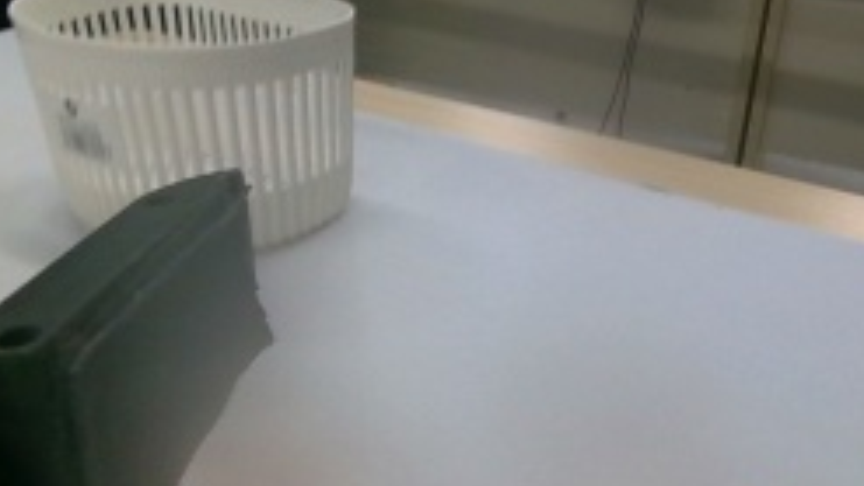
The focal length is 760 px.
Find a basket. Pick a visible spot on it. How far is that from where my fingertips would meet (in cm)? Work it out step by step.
Where the fingertips would meet: pixel (590, 193), depth ~ 11.2 cm
Basket: pixel (190, 61), depth ~ 29.6 cm
Forward = object depth - fingertip depth = 29.6 - 11.2 = 18.4 cm
Right of the fingertips ~ -14.2 cm
Down from the fingertips ~ -4.1 cm
Distance = sqrt(forward**2 + right**2 + down**2) = sqrt(18.4**2 + (-14.2)**2 + (-4.1)**2) = 23.6 cm
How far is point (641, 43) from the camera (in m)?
1.537
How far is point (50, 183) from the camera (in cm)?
39.8
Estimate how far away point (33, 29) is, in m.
0.308
